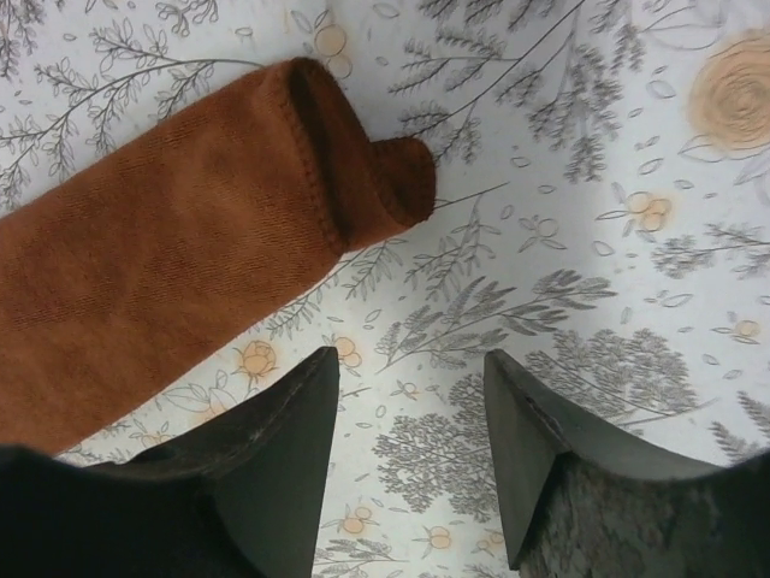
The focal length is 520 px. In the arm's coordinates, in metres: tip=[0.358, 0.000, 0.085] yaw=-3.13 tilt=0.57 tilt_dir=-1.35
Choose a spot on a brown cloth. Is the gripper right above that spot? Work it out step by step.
Brown cloth: pixel (90, 295)
Spot straight below the gripper: (437, 274)
Offset right in the picture: about -0.155 m
Offset up in the picture: about -0.010 m
Picture right, in the arm's axes = (cos(yaw), sin(yaw)) = (cos(-3.13), sin(-3.13)) = (-1.000, -0.012)
Picture up, in the arm's axes = (-sin(yaw), cos(yaw)) = (0.012, -1.000)
Move = offset right * picture right + offset up * picture up = -0.155 * (-1.000, -0.012) + (-0.010) * (0.012, -1.000) = (0.155, 0.012) m
Target = tip + move = (0.358, 0.000) + (0.155, 0.012) = (0.513, 0.012) m
Length of the move = sqrt(0.155^2 + 0.012^2) = 0.155 m
Lined up (within 0.02 m)? 0.155 >= 0.02, so no
